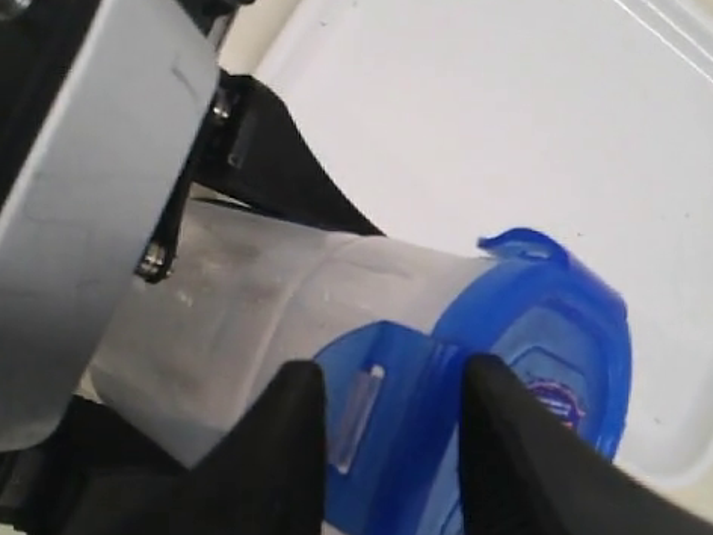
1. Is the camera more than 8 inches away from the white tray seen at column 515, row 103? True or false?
true
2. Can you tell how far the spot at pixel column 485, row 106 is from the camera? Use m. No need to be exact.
0.31 metres
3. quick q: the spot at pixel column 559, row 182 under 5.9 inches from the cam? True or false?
false
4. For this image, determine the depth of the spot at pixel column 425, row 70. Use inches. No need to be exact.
12 inches
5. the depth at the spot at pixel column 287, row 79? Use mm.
287 millimetres
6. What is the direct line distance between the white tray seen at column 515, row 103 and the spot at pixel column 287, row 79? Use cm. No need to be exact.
10 centimetres
